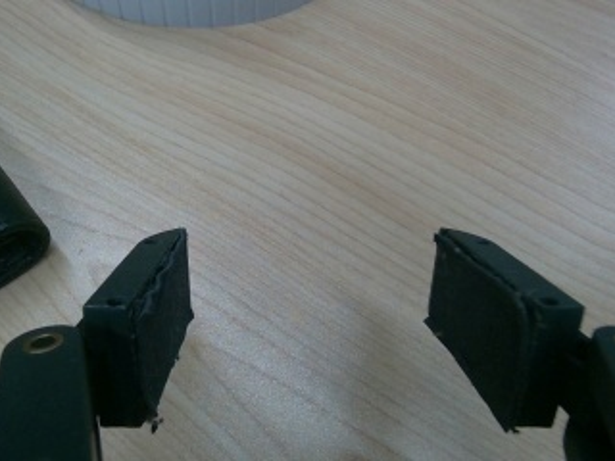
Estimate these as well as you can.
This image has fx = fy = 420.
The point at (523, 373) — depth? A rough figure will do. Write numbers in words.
three inches
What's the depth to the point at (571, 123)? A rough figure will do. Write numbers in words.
seven inches
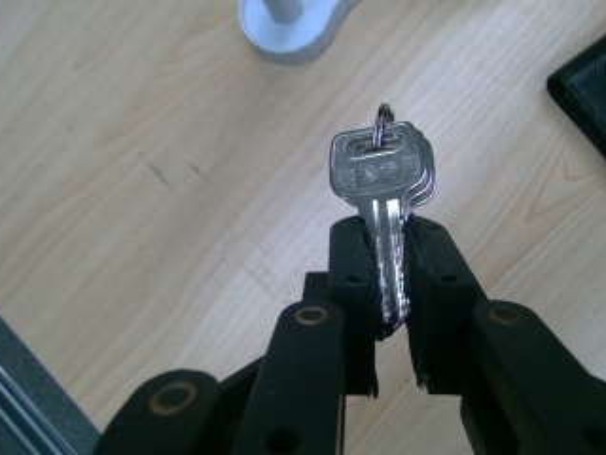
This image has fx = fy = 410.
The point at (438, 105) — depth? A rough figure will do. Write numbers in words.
nine inches
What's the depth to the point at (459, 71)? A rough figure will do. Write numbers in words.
nine inches
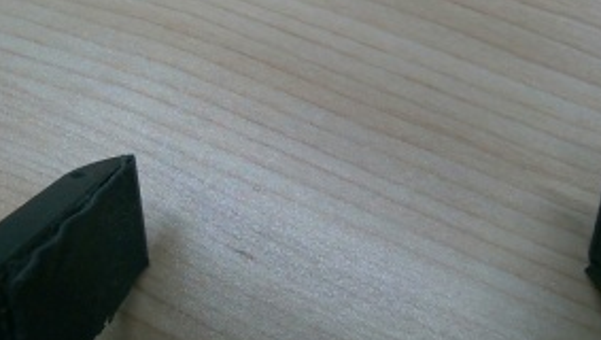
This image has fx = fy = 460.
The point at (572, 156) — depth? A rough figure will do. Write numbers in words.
four inches
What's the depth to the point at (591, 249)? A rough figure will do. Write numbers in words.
three inches
